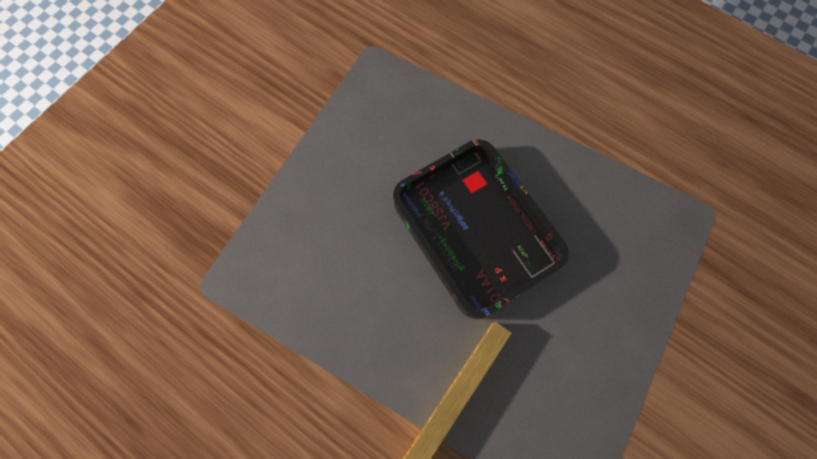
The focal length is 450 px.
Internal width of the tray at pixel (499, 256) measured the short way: 11.9 centimeters
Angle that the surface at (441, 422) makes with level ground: 1°
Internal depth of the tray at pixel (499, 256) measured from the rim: 2.0 centimeters
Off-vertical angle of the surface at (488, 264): 90°
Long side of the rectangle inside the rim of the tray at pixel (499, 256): 16.2 centimeters
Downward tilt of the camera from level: 73°
